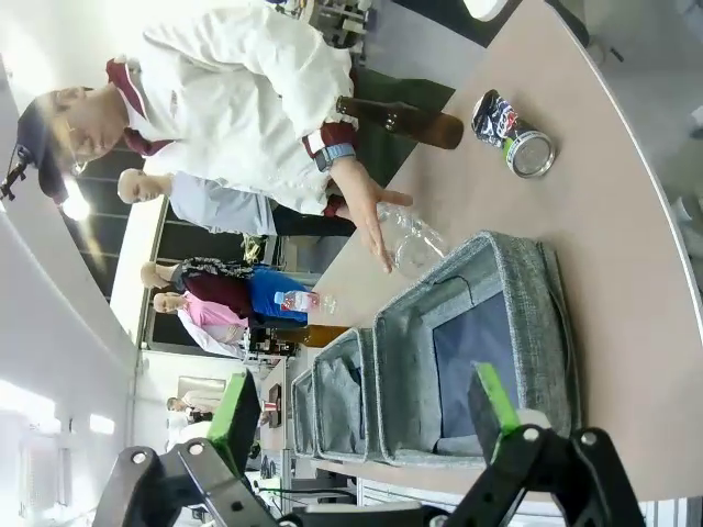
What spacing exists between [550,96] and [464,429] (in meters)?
0.42

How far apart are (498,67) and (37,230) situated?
308.7 cm

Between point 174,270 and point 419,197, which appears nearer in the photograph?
point 419,197

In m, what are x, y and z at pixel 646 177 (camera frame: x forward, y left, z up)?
(0.273, -0.257, 0.082)

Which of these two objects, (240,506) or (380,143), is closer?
(240,506)

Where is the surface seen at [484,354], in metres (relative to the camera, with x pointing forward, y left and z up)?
(0.457, -0.160, -0.100)

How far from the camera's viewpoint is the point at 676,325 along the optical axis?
0.24 m

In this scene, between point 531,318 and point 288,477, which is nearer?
point 531,318

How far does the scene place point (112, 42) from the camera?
3133 mm

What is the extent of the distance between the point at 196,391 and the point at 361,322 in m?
5.10

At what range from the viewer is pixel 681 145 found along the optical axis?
889mm

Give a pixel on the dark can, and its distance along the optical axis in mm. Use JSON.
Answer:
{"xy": [511, 132], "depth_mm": 395}

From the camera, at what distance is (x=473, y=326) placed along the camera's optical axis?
485mm

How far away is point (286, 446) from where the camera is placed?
2.17 meters

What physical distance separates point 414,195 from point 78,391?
3.83 meters

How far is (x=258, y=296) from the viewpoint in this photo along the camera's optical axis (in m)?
2.46

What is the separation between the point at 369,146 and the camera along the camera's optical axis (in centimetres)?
89.7

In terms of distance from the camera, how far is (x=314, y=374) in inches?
33.29

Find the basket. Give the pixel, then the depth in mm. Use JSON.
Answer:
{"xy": [544, 331], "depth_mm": 317}
